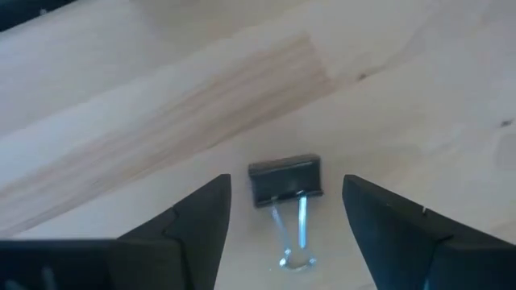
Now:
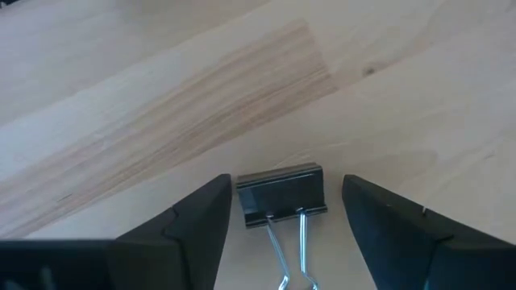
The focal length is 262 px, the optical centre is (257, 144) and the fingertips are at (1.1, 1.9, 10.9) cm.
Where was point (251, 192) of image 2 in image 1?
[260, 178]
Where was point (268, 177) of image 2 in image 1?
[273, 165]
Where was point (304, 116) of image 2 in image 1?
[304, 115]
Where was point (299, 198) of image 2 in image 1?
[300, 183]
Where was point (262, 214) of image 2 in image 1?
[268, 196]
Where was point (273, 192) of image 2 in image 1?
[278, 178]
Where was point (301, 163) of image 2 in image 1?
[302, 154]
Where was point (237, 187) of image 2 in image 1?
[247, 174]
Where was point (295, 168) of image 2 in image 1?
[297, 158]
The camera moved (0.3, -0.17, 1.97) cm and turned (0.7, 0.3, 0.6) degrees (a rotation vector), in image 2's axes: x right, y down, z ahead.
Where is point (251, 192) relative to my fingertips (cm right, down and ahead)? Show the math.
In image 1: (260, 178)
Lens distortion: small
With the camera's turn undone = (260, 178) rotated by (-0.7, -0.3, -0.6) degrees = (259, 181)
Disparity in y = 181 - 192 = -11 px
Pixels from centre = 181 - 144 = 37 px
Depth = (focal length × move down - pixels from centre × move ahead) / disparity = (262 × (-0.17) - 37 × 1.97) / (-11) = (-44.54 - 72.89) / (-11) = -117.43 / (-11) = 10.7 cm
Right of the camera = (x - centre x) × depth / focal length = (251 - 257) × 10.7 / 262 = -0.2 cm
Down from the camera = (y - centre y) × depth / focal length = (192 - 144) × 10.7 / 262 = 2.0 cm
From the fingertips = (right, down, depth) - fingertips = (-0.2, 2.0, 10.7) - (1.1, 1.9, 10.9) = (-1.3, 0.1, -0.2) cm
Is that point where the fingertips would close? yes
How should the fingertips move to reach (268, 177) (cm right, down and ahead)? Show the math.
In image 1: (273, 165)
Lens distortion: small
With the camera's turn undone = (273, 165) rotated by (-0.7, -0.3, -0.6) degrees = (272, 168)
Disparity in y = 168 - 177 = -9 px, too small to triangulate
Depth by eye ≈ 10.0 cm
Right of the camera = (x - centre x) × depth / focal length = (268 - 257) × 10.0 / 262 = 0.4 cm
Down from the camera = (y - centre y) × depth / focal length = (177 - 144) × 10.0 / 262 = 1.3 cm
From the fingertips = (right, down, depth) - fingertips = (0.4, 1.3, 10.0) - (1.1, 1.9, 10.9) = (-0.7, -0.6, -0.9) cm
Is that point where the fingertips would close? yes
